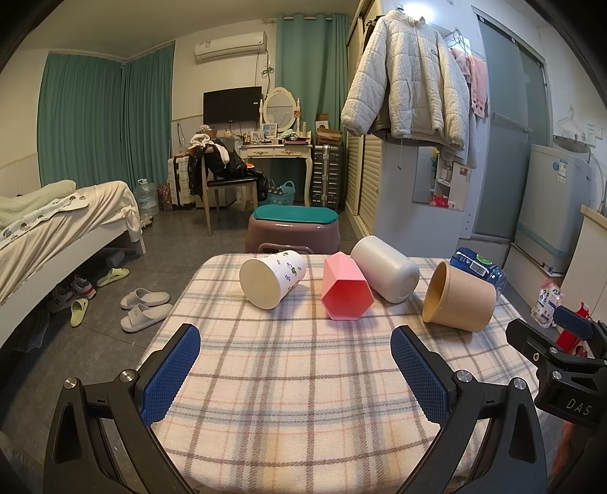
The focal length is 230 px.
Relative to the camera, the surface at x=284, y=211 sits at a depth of 88 cm.
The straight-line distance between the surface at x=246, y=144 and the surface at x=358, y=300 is 230 cm.
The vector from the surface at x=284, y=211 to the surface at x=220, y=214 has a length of 169 cm.
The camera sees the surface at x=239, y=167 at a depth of 172 cm.
